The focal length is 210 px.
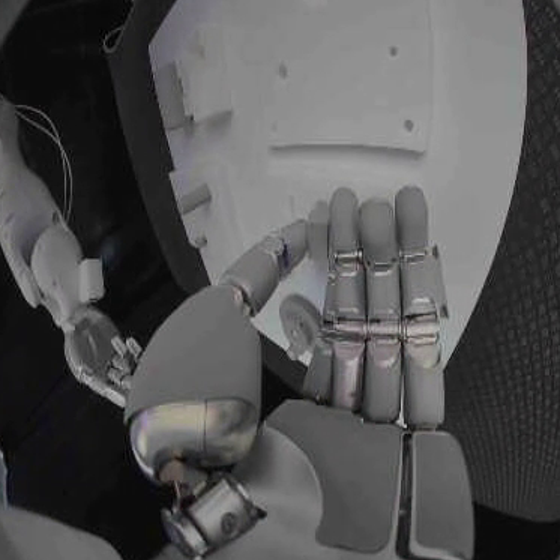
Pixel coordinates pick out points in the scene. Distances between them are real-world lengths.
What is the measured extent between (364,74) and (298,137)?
0.054 m

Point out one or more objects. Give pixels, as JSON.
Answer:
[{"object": "task board", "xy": [382, 60]}]

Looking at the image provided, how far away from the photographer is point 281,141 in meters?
0.131

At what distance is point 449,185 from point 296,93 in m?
0.100

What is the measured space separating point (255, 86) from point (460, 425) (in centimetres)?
31.3

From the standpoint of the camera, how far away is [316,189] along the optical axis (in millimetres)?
130

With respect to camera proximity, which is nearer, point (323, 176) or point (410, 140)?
point (410, 140)

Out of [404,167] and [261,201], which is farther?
[261,201]

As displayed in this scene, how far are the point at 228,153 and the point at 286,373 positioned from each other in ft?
0.983

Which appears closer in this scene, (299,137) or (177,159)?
(299,137)

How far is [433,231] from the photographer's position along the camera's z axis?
96mm

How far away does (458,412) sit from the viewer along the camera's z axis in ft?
0.426

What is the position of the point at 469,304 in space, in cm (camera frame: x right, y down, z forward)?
(12.1, 1.2, 9.4)

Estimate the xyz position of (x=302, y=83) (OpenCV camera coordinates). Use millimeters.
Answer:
(12, -97, 102)

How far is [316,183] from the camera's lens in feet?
0.419

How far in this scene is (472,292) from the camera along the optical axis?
0.295ft

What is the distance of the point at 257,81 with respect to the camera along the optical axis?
0.402 ft

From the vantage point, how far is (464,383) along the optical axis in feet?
0.386
